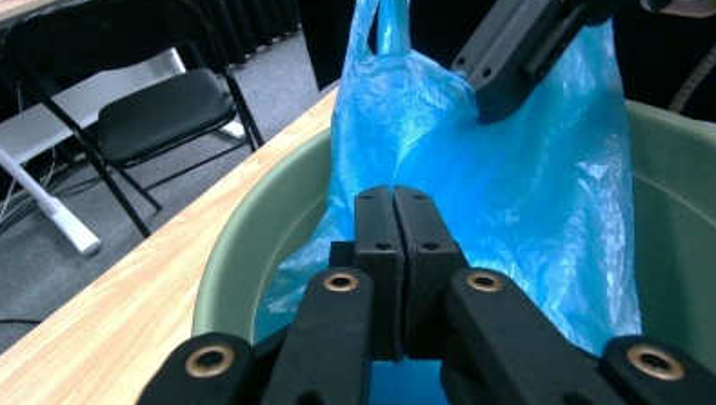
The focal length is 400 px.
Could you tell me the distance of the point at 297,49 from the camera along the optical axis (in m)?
2.369

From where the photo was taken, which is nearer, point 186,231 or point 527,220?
point 527,220

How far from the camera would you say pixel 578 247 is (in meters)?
0.124

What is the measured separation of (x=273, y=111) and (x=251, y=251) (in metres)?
1.804

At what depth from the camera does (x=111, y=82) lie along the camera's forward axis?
5.322 ft

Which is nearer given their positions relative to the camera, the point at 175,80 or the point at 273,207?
the point at 273,207

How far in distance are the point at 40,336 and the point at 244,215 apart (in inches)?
14.87

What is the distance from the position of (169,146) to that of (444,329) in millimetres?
1110

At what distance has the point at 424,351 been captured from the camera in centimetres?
8.2

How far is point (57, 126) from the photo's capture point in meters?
1.491

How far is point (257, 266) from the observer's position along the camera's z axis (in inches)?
7.01

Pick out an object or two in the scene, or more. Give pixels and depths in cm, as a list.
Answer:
- bag [515,197]: 14.4 cm

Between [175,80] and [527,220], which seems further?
[175,80]

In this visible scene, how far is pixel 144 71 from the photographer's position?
1.678 metres

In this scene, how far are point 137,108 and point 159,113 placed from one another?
0.108 meters

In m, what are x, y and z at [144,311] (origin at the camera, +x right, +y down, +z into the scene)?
(-0.218, 0.112, 0.396)

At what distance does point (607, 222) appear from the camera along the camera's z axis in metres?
0.130

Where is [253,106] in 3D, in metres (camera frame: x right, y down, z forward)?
(-0.519, -0.478, 1.957)
